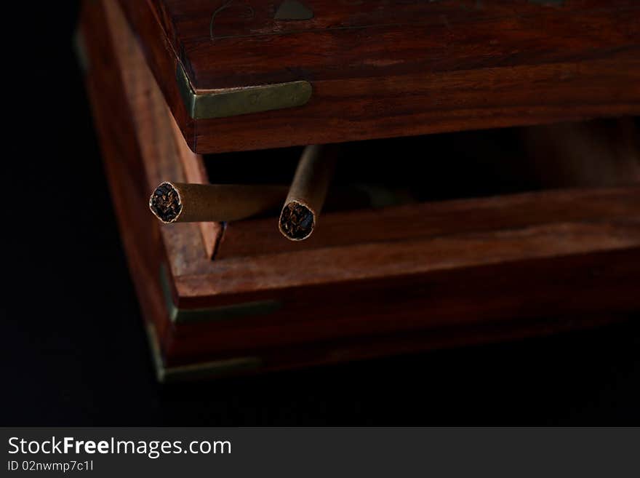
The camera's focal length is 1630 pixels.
How far back from the lens is the brass corner bracket at [241, 98]?
That's 314 millimetres.
How far back from the lens is the cigar at [212, 201]?
That's 328 millimetres.
How far back from the lens is the cut end of cigar at [166, 203]?
That's 317 millimetres.
How far back from the lens is the point at [250, 218]?
That's 351 millimetres.
How far back from the lens is the point at [367, 73]?
That's 325 millimetres.
How far back from the lens is the point at [221, 19]?
That's 327 millimetres.
Say the depth of the point at [137, 352].
About 397 millimetres from the camera.
What distance separates the cigar at [212, 201] from the brass corner bracket at [241, 98]?
roughly 25 millimetres
